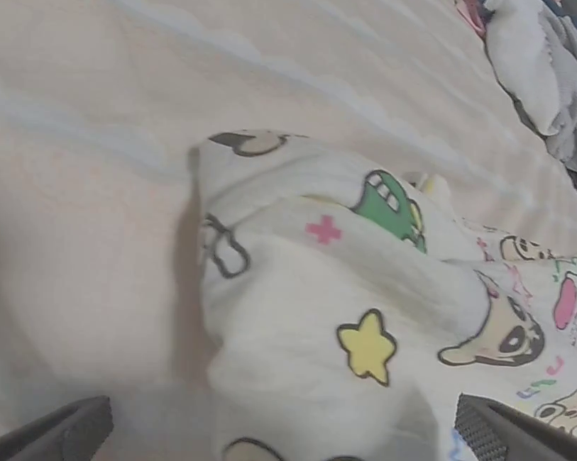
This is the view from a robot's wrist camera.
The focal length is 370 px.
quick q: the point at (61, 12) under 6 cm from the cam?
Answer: no
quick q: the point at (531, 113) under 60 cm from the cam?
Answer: yes
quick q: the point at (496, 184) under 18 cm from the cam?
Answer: no
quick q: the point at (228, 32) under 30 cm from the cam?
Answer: yes
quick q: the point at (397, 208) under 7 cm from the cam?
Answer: no
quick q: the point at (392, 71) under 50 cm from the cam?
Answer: yes
